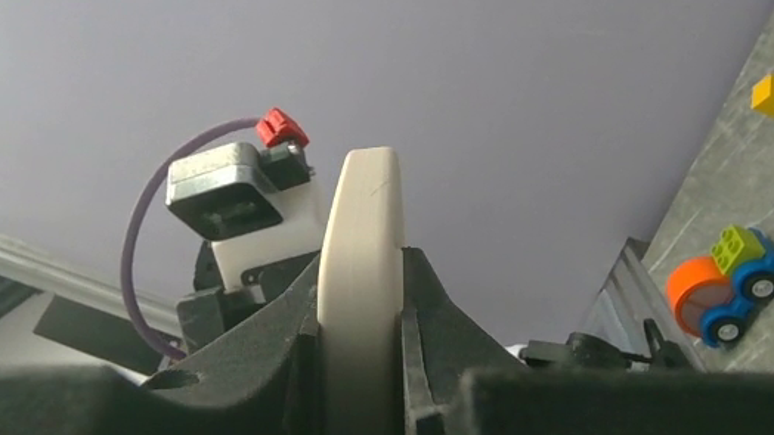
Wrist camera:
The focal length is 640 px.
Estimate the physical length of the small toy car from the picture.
It measures roughly 9.9 cm.
